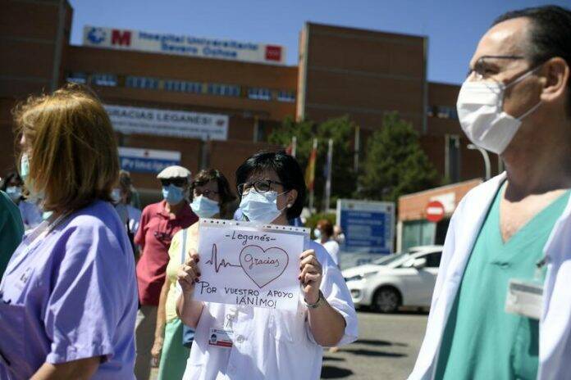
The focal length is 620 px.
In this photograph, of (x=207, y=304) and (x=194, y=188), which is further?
(x=194, y=188)

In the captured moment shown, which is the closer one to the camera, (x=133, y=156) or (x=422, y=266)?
(x=422, y=266)

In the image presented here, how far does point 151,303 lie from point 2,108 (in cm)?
5543

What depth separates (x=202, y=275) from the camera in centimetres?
308

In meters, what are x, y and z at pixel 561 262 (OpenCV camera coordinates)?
(0.78, 0.21, 1.76)

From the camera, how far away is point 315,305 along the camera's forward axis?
2.97m

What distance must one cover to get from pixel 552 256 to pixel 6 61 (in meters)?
68.5

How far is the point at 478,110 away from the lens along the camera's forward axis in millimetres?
2082

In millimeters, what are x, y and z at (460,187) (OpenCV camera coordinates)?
(8455, -99, 29922)

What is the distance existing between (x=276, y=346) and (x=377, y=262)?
15984 millimetres

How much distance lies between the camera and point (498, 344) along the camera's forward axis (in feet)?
6.17

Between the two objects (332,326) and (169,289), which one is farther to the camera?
(169,289)

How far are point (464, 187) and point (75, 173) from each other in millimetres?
28557

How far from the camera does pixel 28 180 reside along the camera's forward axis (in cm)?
223

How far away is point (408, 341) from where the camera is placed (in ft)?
37.9

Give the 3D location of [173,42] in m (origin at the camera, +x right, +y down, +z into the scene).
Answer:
(-12.52, -16.47, 69.31)

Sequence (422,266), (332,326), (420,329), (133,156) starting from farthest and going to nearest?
(133,156) → (422,266) → (420,329) → (332,326)

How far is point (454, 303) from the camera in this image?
210 cm

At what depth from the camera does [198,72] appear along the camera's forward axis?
219 feet

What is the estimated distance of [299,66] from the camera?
6675 centimetres

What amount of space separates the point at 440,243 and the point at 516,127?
98.6ft

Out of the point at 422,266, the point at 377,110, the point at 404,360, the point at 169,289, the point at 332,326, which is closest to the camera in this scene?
the point at 332,326

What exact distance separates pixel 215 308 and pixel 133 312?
998mm
